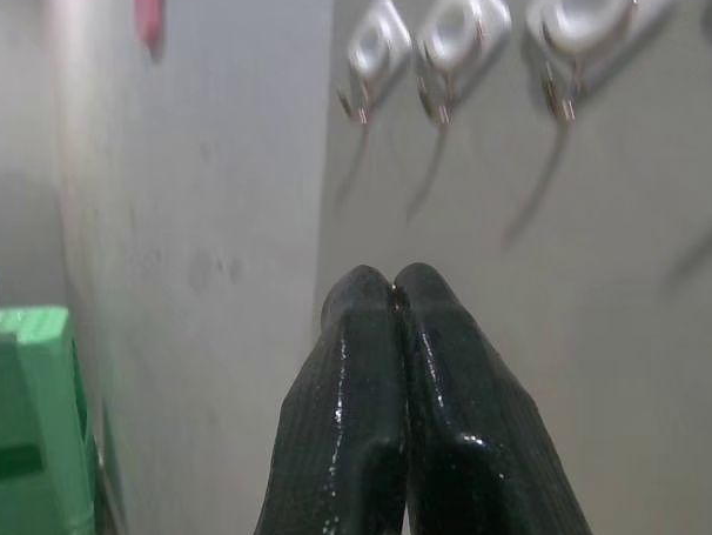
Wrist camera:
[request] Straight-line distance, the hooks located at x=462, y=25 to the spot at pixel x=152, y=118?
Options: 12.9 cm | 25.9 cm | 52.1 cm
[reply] 52.1 cm
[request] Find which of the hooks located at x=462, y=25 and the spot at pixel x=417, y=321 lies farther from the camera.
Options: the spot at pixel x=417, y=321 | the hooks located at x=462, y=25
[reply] the hooks located at x=462, y=25
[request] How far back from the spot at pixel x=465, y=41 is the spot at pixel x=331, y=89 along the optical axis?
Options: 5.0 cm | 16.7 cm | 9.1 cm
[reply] 9.1 cm
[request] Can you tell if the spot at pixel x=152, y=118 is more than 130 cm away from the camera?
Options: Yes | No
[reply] No
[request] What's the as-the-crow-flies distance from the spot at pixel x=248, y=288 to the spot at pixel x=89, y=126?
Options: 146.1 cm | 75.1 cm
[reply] 75.1 cm
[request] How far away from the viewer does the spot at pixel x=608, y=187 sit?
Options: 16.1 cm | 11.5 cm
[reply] 16.1 cm
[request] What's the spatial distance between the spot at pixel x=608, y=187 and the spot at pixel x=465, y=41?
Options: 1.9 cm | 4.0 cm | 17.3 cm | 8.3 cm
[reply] 8.3 cm
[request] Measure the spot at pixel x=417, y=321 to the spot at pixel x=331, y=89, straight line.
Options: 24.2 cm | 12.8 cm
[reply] 24.2 cm
